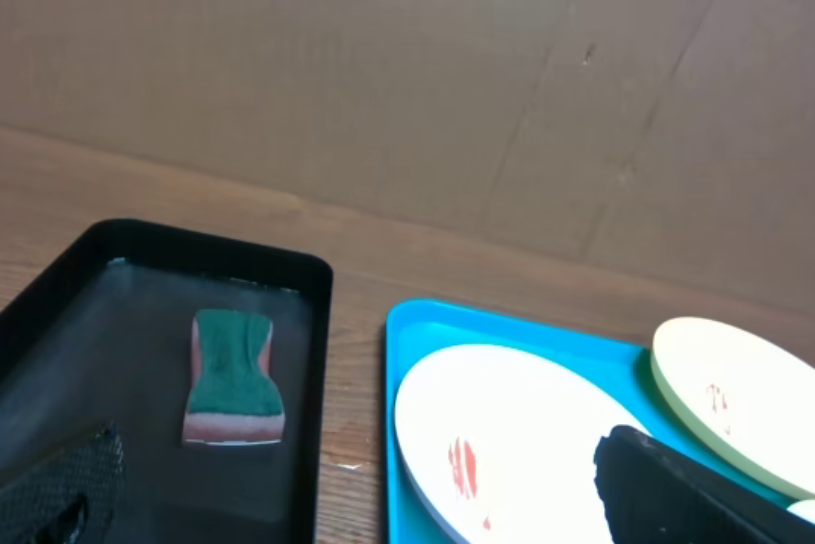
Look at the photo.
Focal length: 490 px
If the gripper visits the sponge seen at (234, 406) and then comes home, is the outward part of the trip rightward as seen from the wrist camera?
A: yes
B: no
B
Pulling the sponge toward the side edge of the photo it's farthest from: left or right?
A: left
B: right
B
